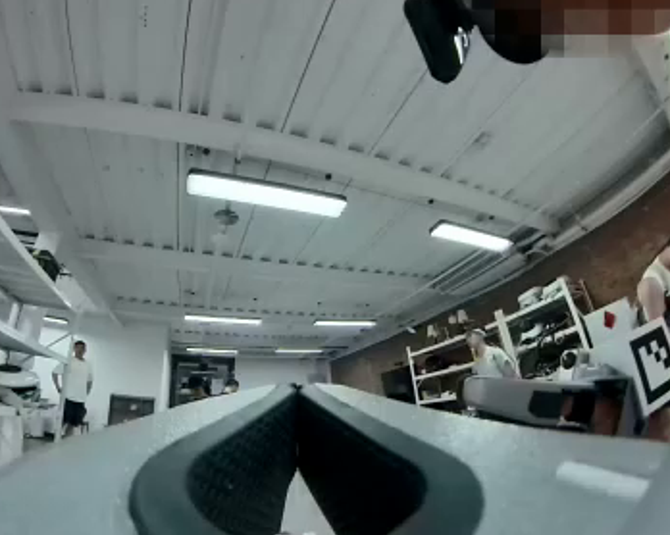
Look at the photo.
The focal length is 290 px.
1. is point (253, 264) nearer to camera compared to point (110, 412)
yes
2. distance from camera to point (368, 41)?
approximately 1.46 meters
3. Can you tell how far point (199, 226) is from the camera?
approximately 2.84 meters
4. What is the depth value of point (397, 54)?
approximately 1.56 meters
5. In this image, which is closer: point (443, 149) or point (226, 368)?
point (443, 149)
